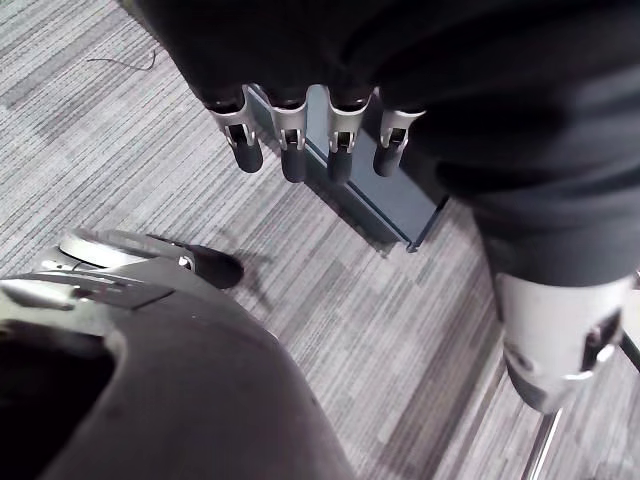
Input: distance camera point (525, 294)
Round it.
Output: 0.09 m.
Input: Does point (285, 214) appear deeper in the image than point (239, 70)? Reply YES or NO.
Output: YES.
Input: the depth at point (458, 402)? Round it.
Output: 0.79 m.
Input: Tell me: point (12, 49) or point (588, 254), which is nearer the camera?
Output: Point (588, 254).
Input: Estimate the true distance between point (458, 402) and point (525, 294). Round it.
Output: 0.84 m.
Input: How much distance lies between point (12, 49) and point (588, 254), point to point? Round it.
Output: 0.82 m.
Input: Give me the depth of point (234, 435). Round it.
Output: 0.09 m.
